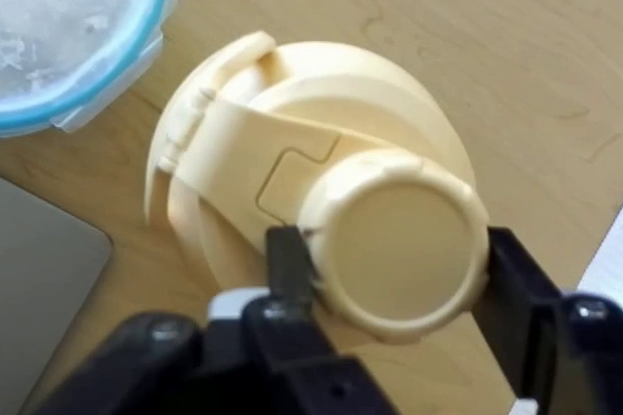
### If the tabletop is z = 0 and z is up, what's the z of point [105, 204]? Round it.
0 centimeters

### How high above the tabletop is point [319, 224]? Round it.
26 centimeters

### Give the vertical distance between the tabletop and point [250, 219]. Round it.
24 centimeters

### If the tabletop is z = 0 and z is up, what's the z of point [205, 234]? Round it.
23 centimeters

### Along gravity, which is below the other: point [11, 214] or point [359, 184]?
point [11, 214]

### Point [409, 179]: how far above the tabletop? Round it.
26 centimeters

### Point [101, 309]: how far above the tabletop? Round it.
0 centimeters

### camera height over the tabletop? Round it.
41 centimeters

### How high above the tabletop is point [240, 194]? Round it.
24 centimeters

